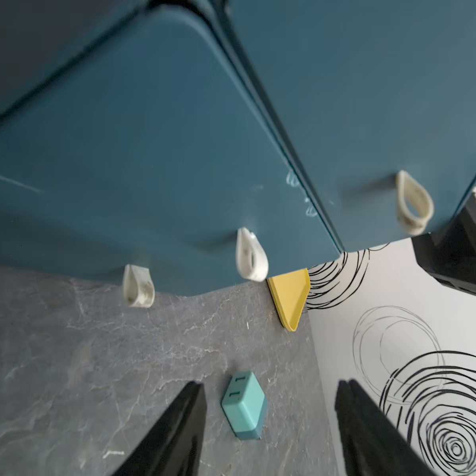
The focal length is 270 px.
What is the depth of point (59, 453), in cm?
13.4
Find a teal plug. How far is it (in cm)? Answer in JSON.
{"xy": [244, 412], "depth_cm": 25.5}
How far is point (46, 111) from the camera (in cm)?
5.8
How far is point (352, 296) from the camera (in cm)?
69.7
